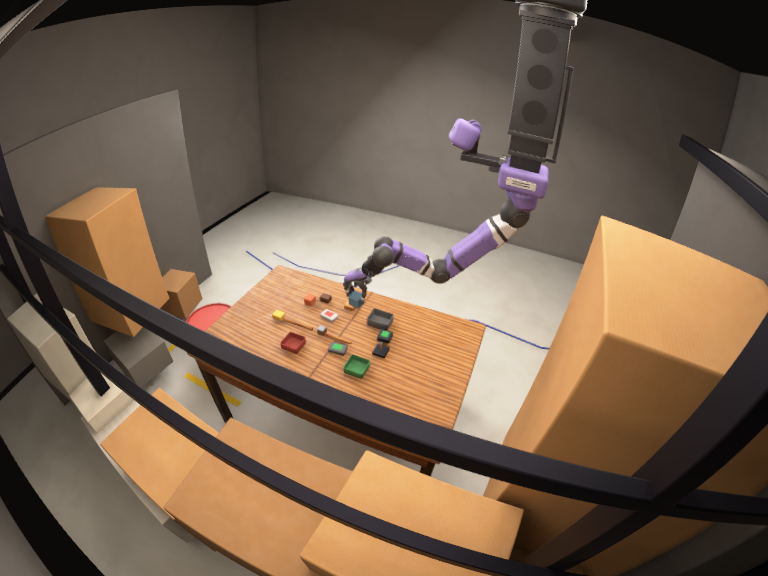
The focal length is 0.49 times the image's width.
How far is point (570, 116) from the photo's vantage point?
319.6 cm

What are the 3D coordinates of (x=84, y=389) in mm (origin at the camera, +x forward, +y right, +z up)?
(1612, -1705, -578)

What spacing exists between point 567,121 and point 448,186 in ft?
5.088

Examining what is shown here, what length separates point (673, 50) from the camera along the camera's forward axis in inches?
91.67

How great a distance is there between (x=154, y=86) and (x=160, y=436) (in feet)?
11.121

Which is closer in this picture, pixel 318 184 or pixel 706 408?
pixel 706 408

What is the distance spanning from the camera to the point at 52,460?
171.9cm

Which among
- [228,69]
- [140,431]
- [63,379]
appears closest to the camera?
[140,431]

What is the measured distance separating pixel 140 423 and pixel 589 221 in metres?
4.320

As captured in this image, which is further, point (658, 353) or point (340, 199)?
point (340, 199)

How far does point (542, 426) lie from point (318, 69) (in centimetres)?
445.0

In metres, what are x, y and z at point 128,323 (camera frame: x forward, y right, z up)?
(2.107, -1.707, -0.237)

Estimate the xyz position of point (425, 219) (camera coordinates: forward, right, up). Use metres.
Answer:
(4.551, 0.510, 0.841)

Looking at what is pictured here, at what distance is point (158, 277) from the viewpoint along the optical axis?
236.3 cm

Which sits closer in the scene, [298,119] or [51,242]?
[51,242]

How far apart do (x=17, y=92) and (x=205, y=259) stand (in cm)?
242.6

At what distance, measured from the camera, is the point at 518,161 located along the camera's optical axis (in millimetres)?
1167

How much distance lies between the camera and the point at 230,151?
4320 millimetres

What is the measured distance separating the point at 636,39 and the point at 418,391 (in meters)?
3.705

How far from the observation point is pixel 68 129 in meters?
1.689

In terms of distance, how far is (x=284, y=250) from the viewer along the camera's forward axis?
395.1 cm

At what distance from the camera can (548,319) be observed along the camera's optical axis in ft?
10.509

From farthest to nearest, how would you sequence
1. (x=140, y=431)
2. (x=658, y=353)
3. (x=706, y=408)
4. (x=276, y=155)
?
(x=276, y=155), (x=140, y=431), (x=658, y=353), (x=706, y=408)
